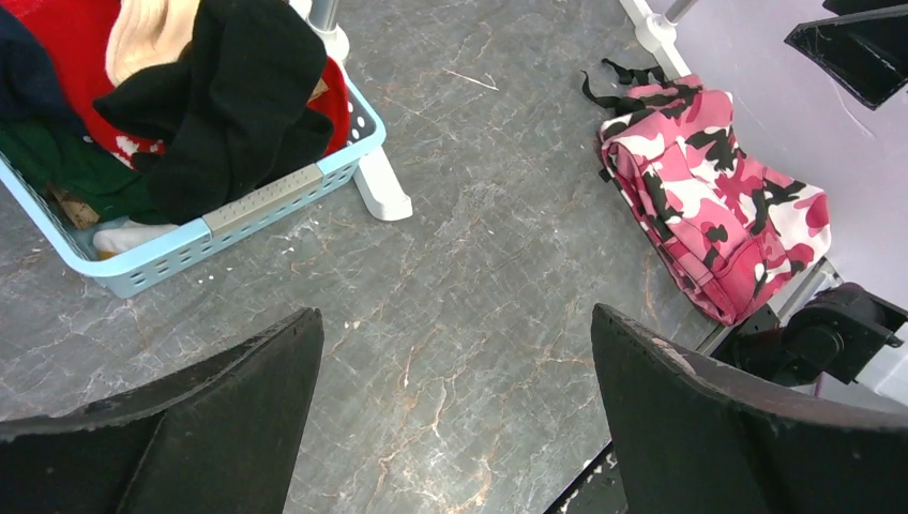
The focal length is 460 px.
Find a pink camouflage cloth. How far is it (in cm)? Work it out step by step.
Position in the image: (732, 220)
Edge pixels: (630, 113), (789, 279)
Size in pixels = √((789 - 630)² + (279 - 113)²) = 230 px
Physical size ≈ 29.8 cm
Distance = focal length · physical size / size in pixels = 460 · 29.8 / 230 = 59.6 cm
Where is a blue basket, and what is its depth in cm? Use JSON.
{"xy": [175, 248], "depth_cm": 25.9}
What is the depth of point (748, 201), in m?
0.609
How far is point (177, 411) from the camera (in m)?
0.072
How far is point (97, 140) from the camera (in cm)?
28.1
